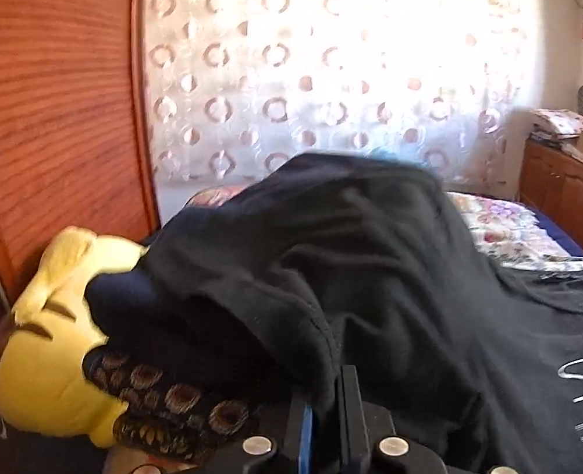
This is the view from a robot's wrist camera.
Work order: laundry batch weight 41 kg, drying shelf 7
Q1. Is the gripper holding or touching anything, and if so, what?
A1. It appears to be holding a piece of dark cloth.

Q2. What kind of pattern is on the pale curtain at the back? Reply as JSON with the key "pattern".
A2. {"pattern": "rings or circles"}

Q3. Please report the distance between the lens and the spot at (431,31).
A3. 1.72 meters.

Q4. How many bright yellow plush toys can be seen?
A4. Just one

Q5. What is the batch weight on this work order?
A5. 41 kg

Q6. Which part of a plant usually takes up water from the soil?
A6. The roots

